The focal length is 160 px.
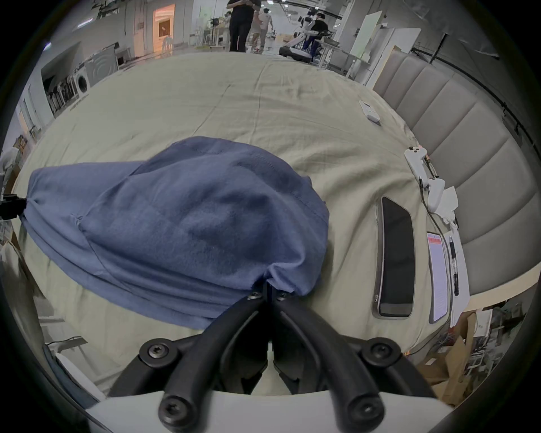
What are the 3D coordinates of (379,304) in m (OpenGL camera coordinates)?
(0.116, -0.095, -0.129)

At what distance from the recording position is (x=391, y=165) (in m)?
0.25

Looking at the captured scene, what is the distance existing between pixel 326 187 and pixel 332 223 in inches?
1.88

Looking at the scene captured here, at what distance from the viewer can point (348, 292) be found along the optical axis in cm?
13.6

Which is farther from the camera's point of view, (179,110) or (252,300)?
(179,110)

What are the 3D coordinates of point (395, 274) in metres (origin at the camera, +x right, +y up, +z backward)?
(0.150, -0.069, -0.147)

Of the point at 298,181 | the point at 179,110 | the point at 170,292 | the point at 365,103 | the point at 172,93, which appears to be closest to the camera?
the point at 170,292

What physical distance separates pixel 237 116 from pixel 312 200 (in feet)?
0.61

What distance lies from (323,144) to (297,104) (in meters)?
0.13

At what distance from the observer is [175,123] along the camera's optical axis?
19.2cm

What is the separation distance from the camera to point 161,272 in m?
0.11

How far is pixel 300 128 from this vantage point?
0.23 m

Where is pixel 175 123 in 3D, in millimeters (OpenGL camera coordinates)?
(-147, 143, -191)

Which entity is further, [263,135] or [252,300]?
[263,135]

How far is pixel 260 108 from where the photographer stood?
9.53 inches

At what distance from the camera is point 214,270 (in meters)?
0.11

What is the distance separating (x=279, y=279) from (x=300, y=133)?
0.22 meters

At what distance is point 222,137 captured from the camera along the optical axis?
19.1 centimetres

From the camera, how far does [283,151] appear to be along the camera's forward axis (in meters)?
0.20

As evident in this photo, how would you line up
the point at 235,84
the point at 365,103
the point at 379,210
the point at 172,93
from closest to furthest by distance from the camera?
the point at 379,210, the point at 172,93, the point at 235,84, the point at 365,103

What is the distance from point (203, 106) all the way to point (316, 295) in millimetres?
320

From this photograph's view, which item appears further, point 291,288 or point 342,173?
point 342,173

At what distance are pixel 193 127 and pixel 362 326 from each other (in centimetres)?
32.5
